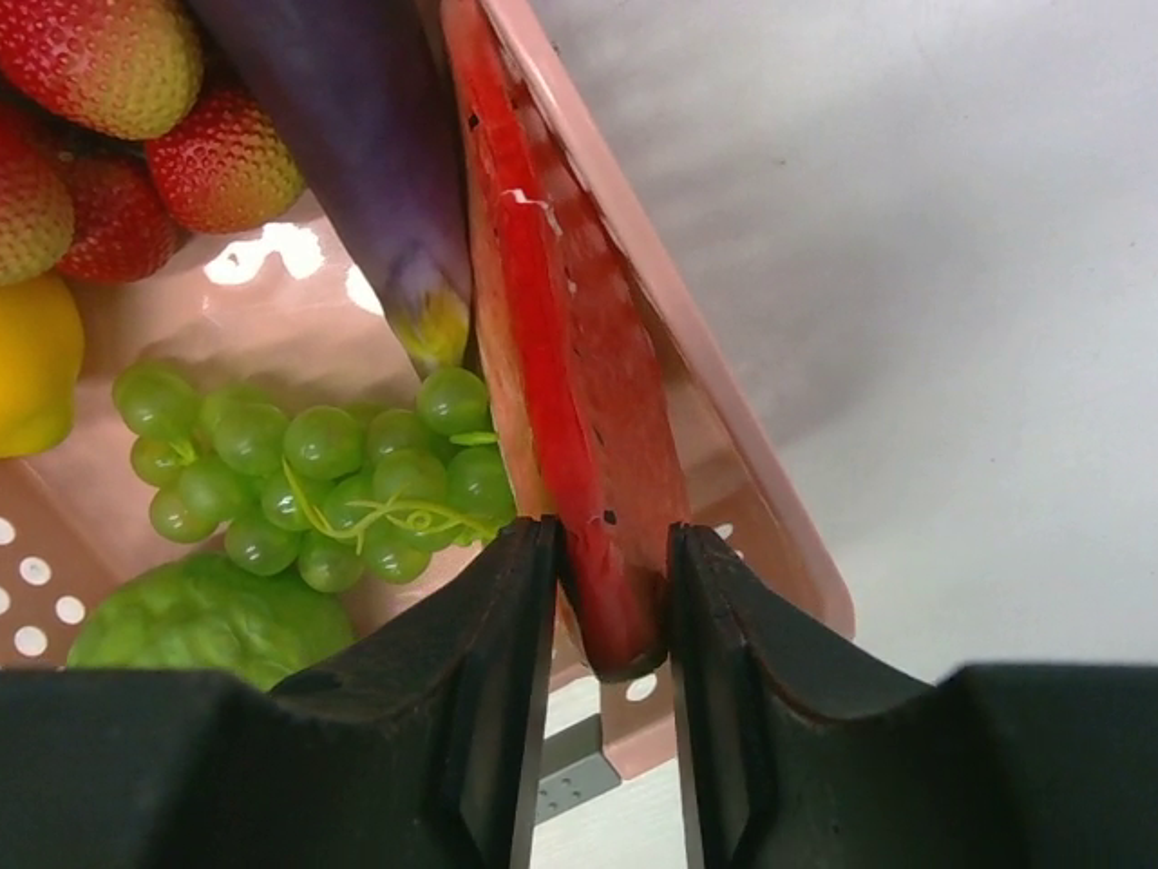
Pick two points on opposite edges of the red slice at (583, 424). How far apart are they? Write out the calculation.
Real size ≈ 11.2 cm
Edge pixels: (504, 64), (638, 674)
Size in the image = sqrt((638 - 504)^2 + (674 - 64)^2) = 625 px
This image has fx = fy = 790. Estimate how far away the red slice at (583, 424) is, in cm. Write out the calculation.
Depth = focal length * real size / size in the image = 790 * 11.2 / 625 = 14.2 cm
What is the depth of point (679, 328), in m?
0.146
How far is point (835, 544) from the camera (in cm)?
25.3
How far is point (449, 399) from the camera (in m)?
0.199
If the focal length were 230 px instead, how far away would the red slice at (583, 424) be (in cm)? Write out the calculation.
Depth = focal length * real size / size in the image = 230 * 11.2 / 625 = 4.1 cm
